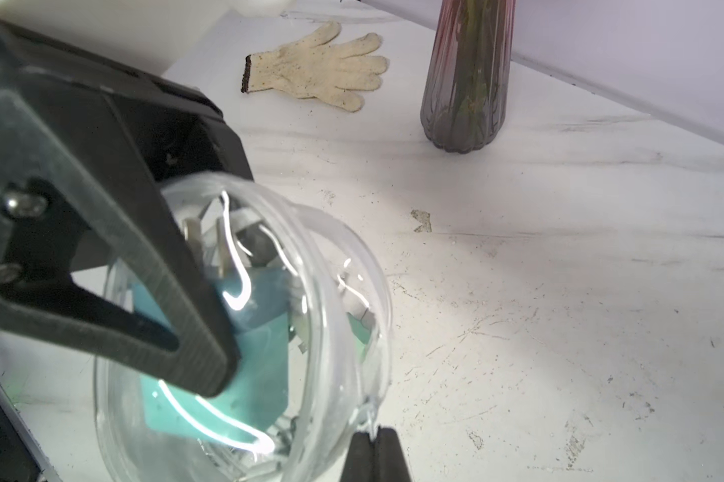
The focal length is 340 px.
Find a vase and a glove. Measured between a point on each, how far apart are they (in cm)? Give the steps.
Vase: at (465, 90), depth ≈ 36.7 cm
Glove: at (311, 69), depth ≈ 51.8 cm
Gap across the image ≈ 21.7 cm
Depth gap = 51.8 - 36.7 = 15.1 cm
Straight-line distance = √(gap across the image² + depth gap²) = √(21.7² + 15.1²) = 26.4 cm
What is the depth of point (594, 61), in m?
0.451
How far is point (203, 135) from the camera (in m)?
0.125
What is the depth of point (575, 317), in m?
0.346
